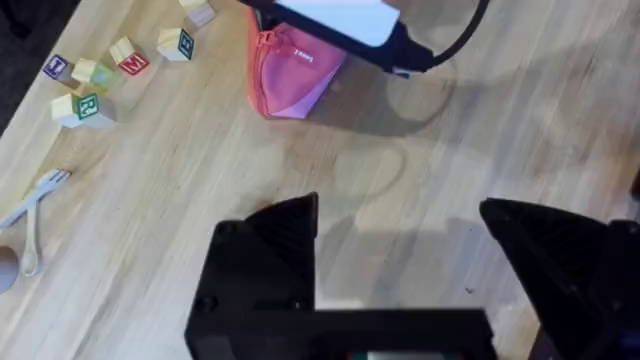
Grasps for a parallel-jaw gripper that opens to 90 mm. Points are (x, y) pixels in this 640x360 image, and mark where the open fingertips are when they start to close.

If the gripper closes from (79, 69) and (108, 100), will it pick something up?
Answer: No

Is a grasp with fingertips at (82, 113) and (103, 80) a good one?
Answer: No

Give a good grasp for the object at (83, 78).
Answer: [[90, 94], [106, 62]]

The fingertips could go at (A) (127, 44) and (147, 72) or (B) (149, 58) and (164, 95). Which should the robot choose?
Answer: A

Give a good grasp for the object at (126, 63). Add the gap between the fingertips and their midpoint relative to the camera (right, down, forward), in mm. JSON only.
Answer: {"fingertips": [[118, 70], [150, 48]], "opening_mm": 52, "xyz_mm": [-242, -165, 484]}

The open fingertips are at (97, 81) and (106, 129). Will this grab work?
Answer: No

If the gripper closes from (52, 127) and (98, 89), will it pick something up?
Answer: No

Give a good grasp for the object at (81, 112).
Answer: [[75, 135], [86, 93]]

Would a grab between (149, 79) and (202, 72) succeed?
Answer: No

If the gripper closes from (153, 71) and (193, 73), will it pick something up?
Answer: No

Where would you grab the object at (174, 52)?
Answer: [[154, 51], [206, 49]]

